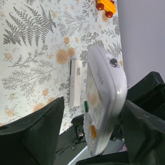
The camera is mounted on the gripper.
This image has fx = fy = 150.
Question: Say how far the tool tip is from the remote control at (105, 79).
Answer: 2.0 inches

